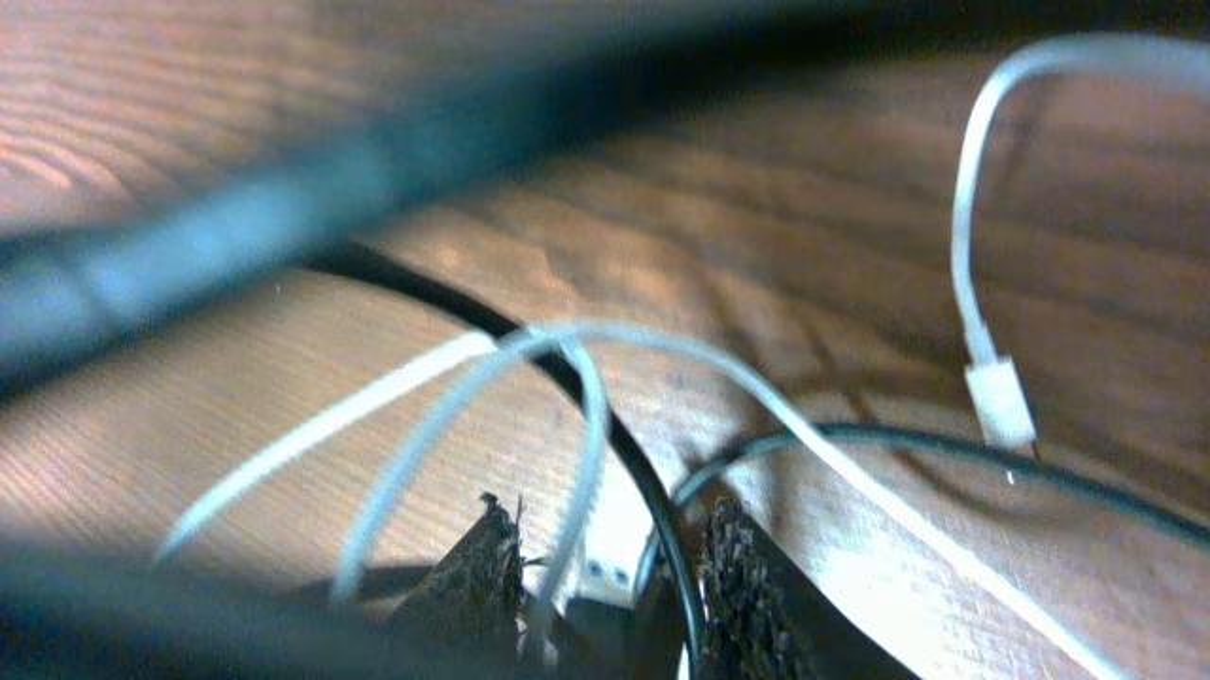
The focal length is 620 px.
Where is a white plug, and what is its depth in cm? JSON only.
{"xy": [993, 384], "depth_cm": 13.1}
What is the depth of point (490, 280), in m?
0.193
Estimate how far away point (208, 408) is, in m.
0.259
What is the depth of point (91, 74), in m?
0.316
